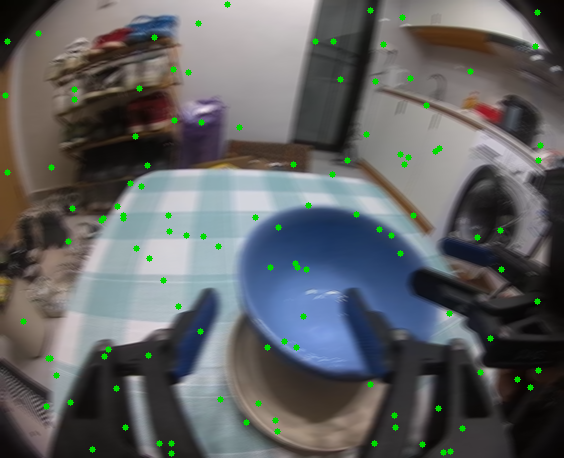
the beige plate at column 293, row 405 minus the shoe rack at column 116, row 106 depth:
-543 mm
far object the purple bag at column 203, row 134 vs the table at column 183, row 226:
The purple bag
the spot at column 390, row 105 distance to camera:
1469 mm
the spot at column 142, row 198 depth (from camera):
384 mm
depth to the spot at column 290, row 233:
214 mm
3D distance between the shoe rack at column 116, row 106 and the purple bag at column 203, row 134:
548 mm
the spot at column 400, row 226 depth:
461 mm
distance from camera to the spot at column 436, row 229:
1081 mm
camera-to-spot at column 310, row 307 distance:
203 mm
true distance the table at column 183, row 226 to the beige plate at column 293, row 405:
312 mm
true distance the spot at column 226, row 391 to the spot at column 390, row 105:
2092 mm
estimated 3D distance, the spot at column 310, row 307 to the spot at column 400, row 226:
377 mm
